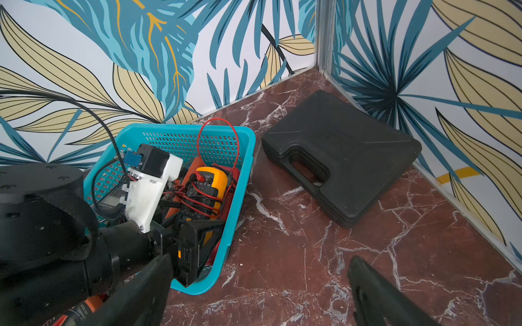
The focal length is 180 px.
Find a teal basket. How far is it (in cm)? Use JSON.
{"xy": [173, 138], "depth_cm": 43.4}
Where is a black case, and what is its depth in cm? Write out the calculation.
Location: (357, 154)
Endpoints: (297, 106), (385, 190)
Apparent size = sqrt((385 - 297)^2 + (190 - 106)^2) = 122 px
Real size ≈ 22.7 cm
Depth = focal length * real size / apparent size = 180 * 22.7 / 122 = 33.5 cm
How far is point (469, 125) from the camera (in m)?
0.286
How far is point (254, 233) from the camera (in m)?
0.360
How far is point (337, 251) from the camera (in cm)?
31.4
